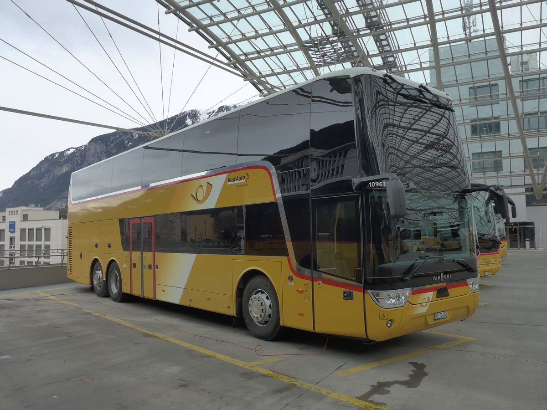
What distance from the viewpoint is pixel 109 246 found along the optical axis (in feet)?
42.7

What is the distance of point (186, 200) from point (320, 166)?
3914 millimetres

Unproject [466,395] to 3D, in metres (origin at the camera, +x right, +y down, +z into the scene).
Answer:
(2.04, 2.01, 4.88)

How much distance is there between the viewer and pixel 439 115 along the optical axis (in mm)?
7199

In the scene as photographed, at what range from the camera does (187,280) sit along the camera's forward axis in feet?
31.4

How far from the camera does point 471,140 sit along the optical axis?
36375 millimetres

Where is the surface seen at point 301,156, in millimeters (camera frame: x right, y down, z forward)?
(430, -733, 6992)

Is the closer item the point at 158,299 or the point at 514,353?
the point at 514,353

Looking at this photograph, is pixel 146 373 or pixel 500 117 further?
pixel 500 117

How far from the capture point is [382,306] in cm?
584

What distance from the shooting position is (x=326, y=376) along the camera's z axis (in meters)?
5.62

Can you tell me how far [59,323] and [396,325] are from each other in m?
7.19

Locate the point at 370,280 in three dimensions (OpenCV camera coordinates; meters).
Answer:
(1.23, 0.96, 5.88)

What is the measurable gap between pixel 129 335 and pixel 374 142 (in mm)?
5476

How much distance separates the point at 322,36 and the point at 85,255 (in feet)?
50.6

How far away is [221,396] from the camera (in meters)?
4.98

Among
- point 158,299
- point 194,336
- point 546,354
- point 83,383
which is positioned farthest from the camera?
point 158,299

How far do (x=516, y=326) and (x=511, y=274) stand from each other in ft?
43.7

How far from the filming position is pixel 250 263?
7.80m

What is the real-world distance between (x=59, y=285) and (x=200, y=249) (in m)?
11.4

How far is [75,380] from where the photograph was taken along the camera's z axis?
566cm

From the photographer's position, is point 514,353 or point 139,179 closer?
point 514,353

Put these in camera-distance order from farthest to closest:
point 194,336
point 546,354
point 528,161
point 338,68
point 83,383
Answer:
1. point 528,161
2. point 338,68
3. point 194,336
4. point 546,354
5. point 83,383
